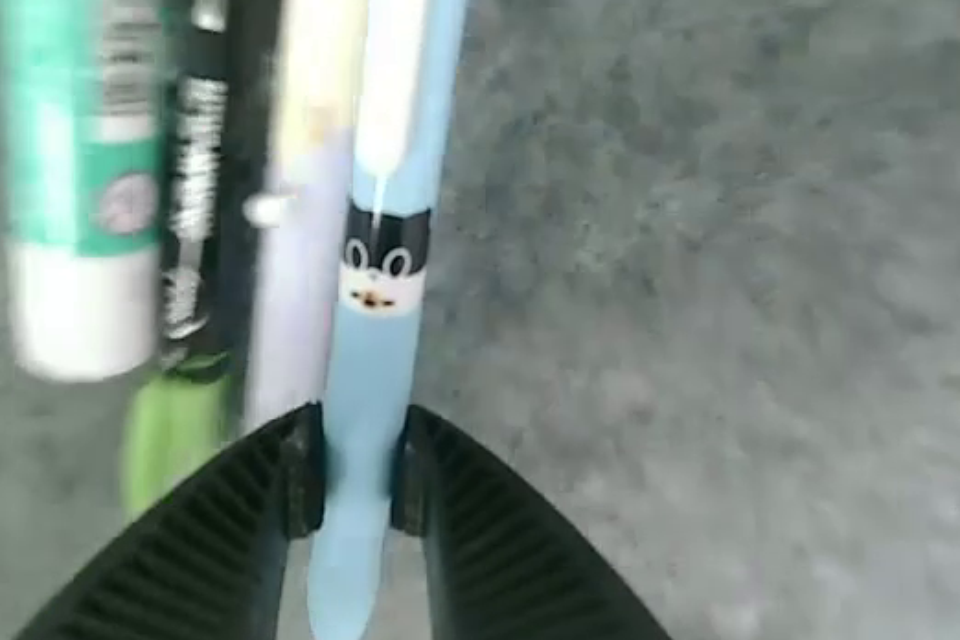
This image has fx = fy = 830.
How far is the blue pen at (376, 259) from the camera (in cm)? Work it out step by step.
True size ≈ 1.2 cm
Edges: (340, 256), (424, 265)
Size in the image = sqrt((424 - 340)^2 + (265 - 256)^2) = 84 px
Depth = focal length * true size / size in the image = 830 * 1.2 / 84 = 11.9 cm
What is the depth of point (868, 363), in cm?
14.8
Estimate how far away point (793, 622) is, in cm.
17.7
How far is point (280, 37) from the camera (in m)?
0.122
